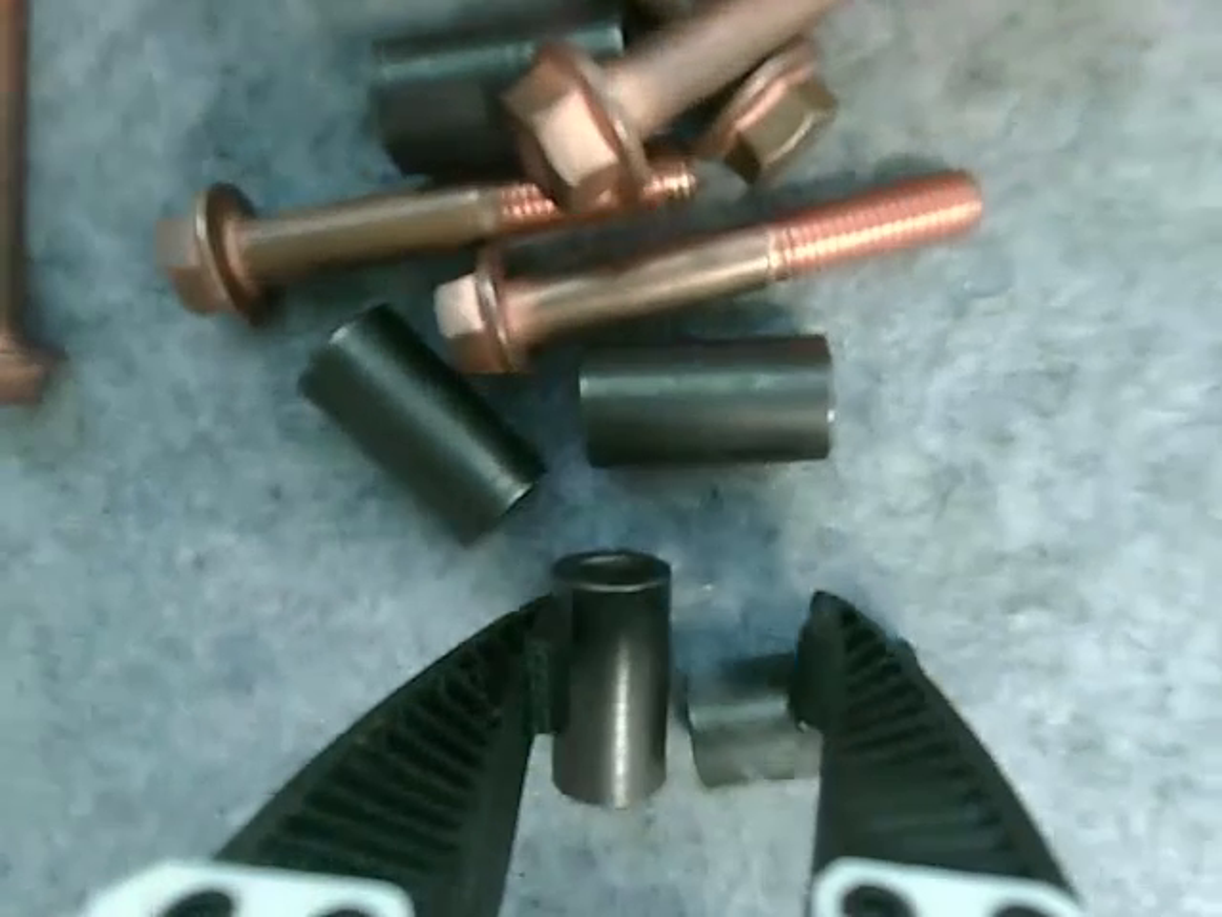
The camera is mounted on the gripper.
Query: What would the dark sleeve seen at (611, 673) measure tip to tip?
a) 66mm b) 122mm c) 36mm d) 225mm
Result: c
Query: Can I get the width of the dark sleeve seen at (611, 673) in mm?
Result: 15mm
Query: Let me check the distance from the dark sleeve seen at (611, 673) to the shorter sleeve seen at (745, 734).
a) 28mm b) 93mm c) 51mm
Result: a
